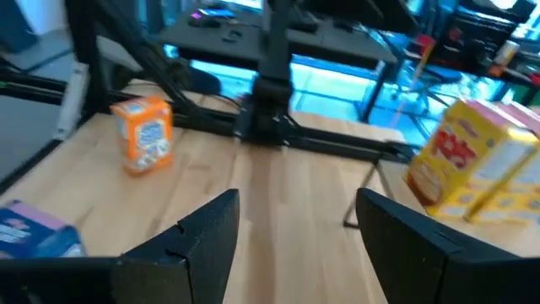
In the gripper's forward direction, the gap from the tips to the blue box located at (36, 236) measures 9.6 cm.
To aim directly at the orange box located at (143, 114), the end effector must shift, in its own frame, down.
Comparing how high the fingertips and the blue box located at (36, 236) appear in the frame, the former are higher.
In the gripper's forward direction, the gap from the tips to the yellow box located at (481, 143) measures 15.8 cm.
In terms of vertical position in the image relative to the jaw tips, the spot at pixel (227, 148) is further up.
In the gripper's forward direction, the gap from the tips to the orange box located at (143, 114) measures 31.4 cm.
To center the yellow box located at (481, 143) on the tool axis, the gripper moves 19.2 cm to the right and 3.0 cm down.
